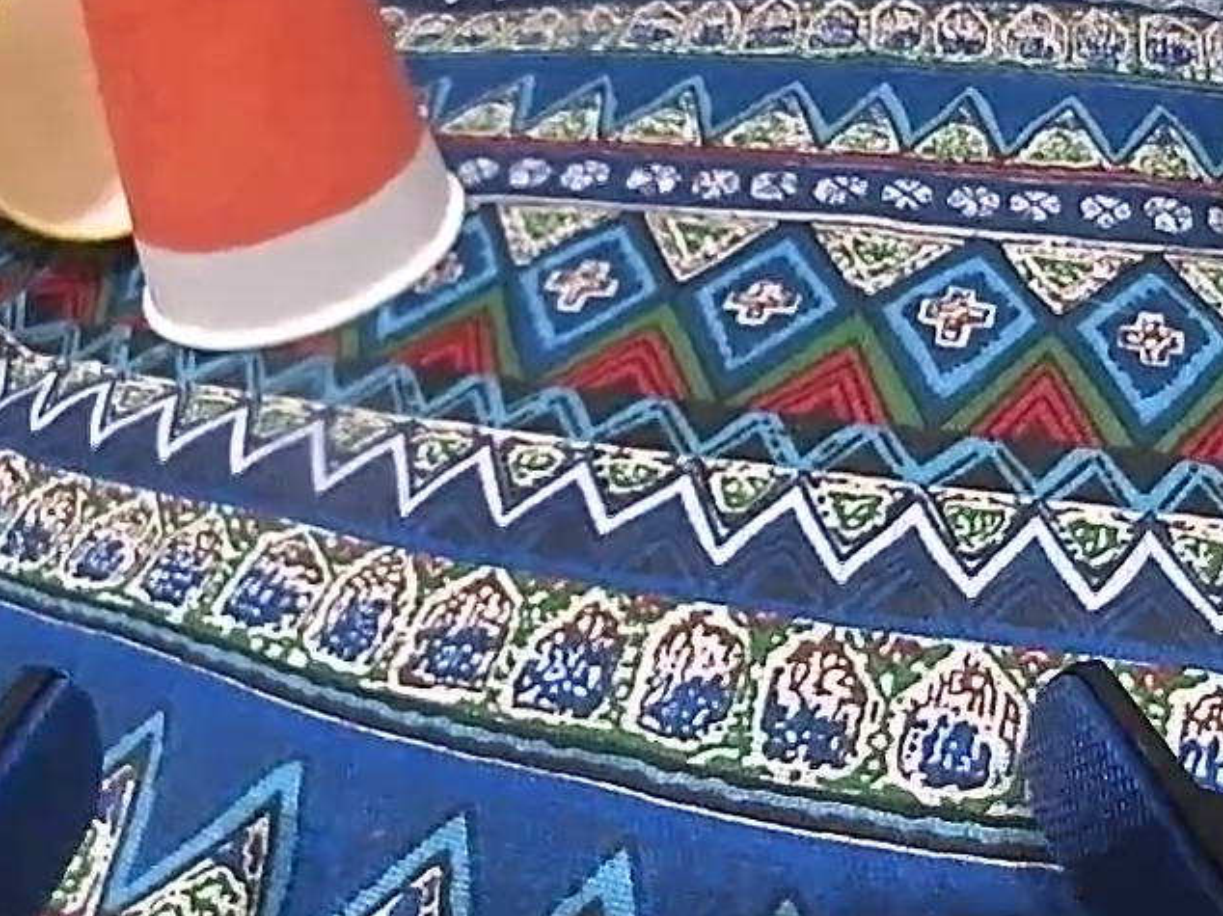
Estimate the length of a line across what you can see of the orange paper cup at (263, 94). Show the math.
Real span ≈ 6.1 cm
Opposite edges: (110, 129), (400, 63)
Apparent span = √((400 − 110)² + (129 − 63)²) = 297 px
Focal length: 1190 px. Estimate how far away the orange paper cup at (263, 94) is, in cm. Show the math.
Distance from the camera = focal length × real span ÷ apparent span = 1190 × 6.1 ÷ 297 = 24.4 cm
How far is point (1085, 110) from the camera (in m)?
0.257
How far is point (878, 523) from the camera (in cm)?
17.4
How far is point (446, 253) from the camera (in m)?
0.257
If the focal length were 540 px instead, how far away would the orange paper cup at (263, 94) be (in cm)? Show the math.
Distance from the camera = focal length × real span ÷ apparent span = 540 × 6.1 ÷ 297 = 11.1 cm
